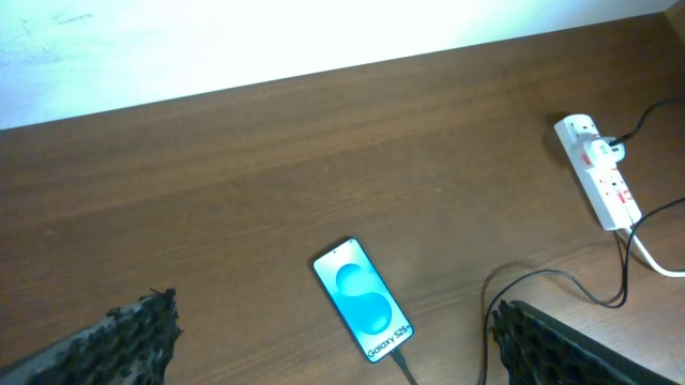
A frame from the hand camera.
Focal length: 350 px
**Question:** sideways offset the phone at pixel 362,299 vs gripper
Tell me briefly. Write N/A for anything that's not in the picture.
**Answer:** Close to 2.6 centimetres to the right.

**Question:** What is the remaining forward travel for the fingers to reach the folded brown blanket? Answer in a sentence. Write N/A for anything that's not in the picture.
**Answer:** N/A

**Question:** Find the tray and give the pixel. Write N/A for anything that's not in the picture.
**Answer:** N/A

